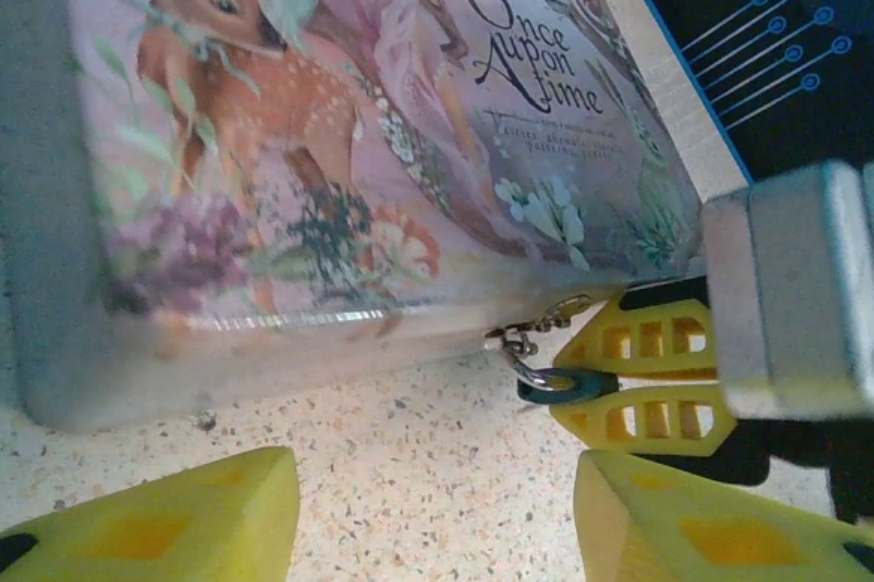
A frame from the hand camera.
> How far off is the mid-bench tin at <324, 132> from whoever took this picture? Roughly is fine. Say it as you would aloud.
Thirteen centimetres
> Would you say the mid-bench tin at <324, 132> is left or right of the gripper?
Left
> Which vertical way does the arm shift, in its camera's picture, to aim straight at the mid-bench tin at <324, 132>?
Up
